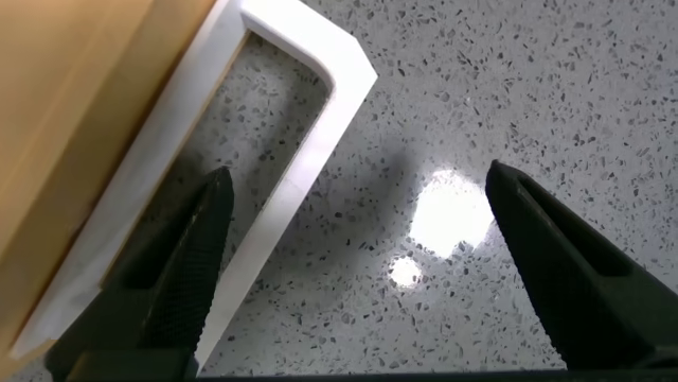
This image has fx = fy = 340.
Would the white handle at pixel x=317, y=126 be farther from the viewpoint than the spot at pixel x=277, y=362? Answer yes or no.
No

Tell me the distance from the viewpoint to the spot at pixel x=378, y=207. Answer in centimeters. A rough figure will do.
17

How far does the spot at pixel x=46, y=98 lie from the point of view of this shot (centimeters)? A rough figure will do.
9

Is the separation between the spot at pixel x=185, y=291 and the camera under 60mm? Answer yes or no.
No

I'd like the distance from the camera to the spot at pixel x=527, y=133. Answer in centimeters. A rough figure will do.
17

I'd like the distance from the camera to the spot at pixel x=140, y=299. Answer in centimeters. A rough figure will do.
7

